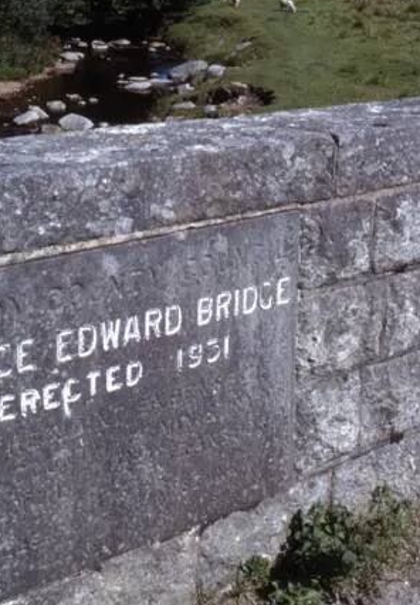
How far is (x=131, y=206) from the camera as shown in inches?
105

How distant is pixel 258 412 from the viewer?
3.11 m

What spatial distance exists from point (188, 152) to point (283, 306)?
20.9 inches

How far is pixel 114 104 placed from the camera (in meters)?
16.1

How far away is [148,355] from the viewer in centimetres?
278

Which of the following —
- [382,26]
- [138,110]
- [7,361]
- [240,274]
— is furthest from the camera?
[382,26]

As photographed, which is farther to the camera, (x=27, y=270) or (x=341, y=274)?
(x=341, y=274)

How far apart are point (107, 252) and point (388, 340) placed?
1.12 meters

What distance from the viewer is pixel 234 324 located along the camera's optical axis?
2.97 meters

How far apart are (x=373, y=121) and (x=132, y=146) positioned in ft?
2.90

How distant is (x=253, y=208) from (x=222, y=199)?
120 mm

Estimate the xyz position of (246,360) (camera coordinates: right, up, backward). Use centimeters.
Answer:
(9, -15, -304)

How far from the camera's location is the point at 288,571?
3305 millimetres

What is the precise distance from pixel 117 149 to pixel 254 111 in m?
11.5

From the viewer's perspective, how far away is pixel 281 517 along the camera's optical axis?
3.29 metres

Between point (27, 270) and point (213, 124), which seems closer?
point (27, 270)

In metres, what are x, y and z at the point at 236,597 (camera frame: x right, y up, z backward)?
(0.06, -0.77, -3.17)

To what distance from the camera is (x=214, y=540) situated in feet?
10.2

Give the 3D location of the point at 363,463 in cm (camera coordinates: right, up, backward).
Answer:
(44, -46, -348)

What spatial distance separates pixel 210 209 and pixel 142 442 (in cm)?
59

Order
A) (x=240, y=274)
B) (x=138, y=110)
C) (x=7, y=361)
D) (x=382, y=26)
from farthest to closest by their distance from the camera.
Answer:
(x=382, y=26) > (x=138, y=110) > (x=240, y=274) > (x=7, y=361)

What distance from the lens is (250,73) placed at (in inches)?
660
